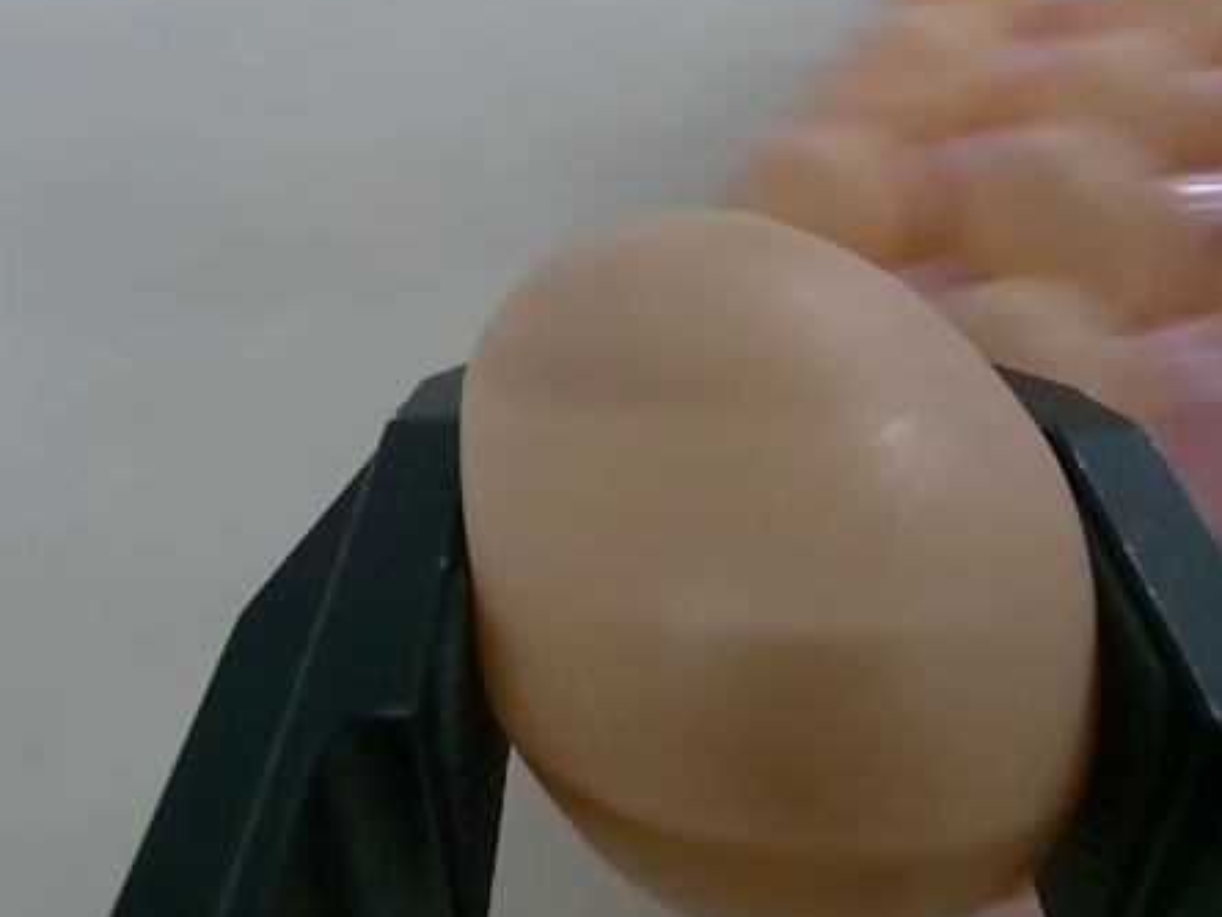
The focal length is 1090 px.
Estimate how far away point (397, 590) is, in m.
0.063
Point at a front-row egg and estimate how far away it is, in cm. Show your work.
Location: (780, 563)
Opposite edges: (479, 615), (1084, 548)
Size in pixels = √((1084 - 479)² + (615 - 548)²) = 609 px
Physical size ≈ 3.7 cm
Distance = focal length × physical size / size in pixels = 1090 × 3.7 / 609 = 6.6 cm
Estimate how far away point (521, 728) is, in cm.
6.5
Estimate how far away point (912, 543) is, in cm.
6.1
